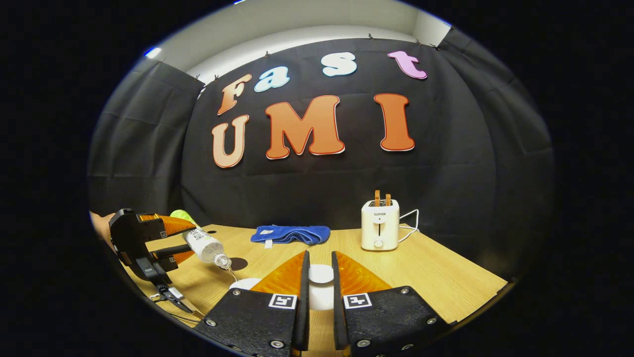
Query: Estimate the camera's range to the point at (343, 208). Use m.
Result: The depth is 0.667 meters.
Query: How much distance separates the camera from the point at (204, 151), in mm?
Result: Close to 818 millimeters.
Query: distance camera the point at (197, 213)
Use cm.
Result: 83.0 centimeters or so.
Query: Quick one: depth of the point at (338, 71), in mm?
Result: It's about 610 millimeters away.
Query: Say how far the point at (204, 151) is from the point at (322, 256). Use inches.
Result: Just about 38.2 inches.
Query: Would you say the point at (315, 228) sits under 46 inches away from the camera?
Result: yes
